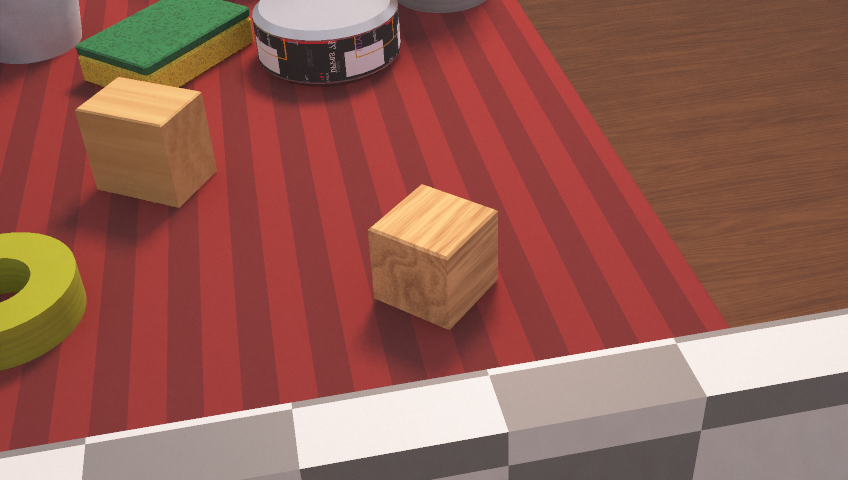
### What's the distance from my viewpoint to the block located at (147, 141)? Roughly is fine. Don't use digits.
Nineteen inches

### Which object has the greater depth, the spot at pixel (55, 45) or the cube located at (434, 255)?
The spot at pixel (55, 45)

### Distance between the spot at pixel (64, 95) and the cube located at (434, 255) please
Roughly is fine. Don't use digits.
Twelve inches

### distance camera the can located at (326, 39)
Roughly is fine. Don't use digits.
Twenty-two inches

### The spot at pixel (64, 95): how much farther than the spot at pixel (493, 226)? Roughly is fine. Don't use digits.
Seven inches

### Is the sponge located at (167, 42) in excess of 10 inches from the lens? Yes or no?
Yes

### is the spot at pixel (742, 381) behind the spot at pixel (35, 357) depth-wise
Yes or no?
No

